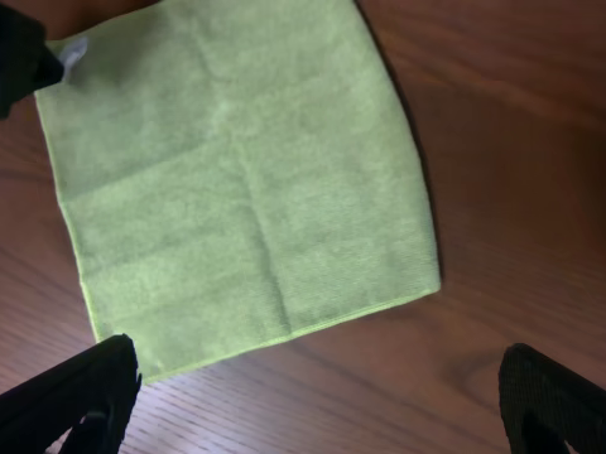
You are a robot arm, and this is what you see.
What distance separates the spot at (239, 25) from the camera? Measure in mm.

349

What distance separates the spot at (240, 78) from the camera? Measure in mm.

343

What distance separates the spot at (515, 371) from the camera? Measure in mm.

88

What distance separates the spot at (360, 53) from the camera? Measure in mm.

336

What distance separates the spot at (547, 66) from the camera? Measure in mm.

323

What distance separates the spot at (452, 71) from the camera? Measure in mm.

330

